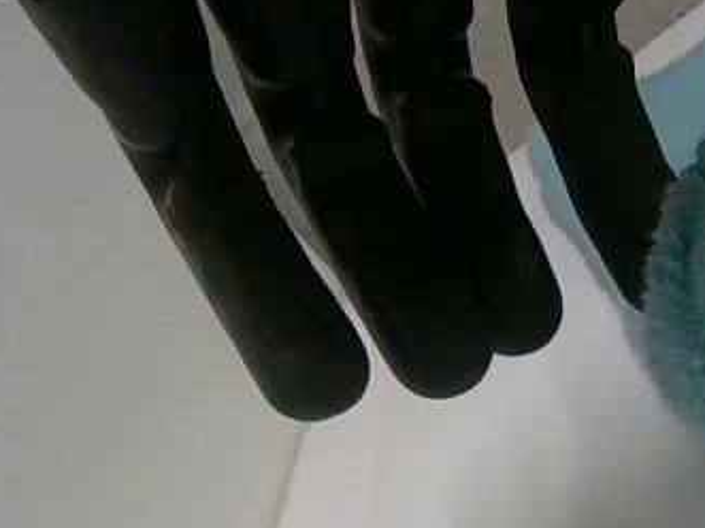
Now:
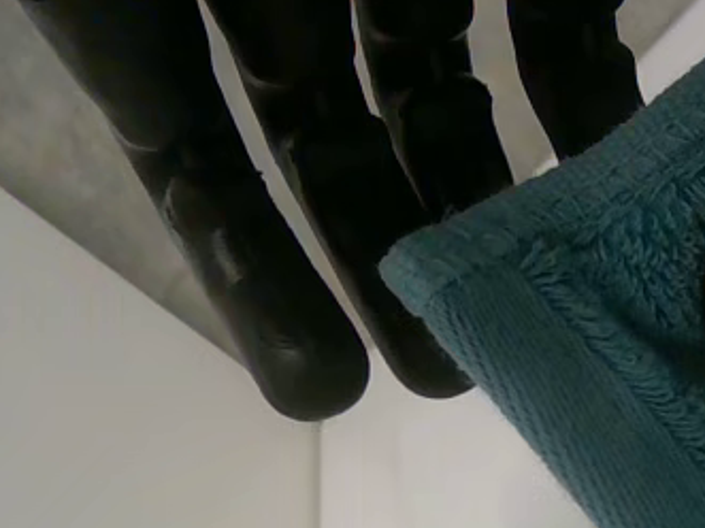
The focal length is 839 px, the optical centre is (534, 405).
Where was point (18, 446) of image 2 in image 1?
[69, 218]
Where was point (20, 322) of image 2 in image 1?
[91, 126]
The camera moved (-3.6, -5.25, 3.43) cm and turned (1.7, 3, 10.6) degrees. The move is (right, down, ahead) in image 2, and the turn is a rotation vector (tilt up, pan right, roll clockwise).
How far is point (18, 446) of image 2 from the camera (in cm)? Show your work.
In image 1: (69, 218)
Lens distortion: small
Without the rotation = (69, 218) rotated by (-1.7, -3, -10.6) degrees = (-13, 333)
Parallax in y = 333 - 446 = -113 px
Pixels from centre = 333 - 405 = -72 px
Depth = (focal length · move down - pixels from centre · move ahead) / parallax = (839 · (-5.25) - (-72) · 3.43) / (-113) = (-4404.75 - (-246.96)) / (-113) = -4157.79 / (-113) = 36.8 cm
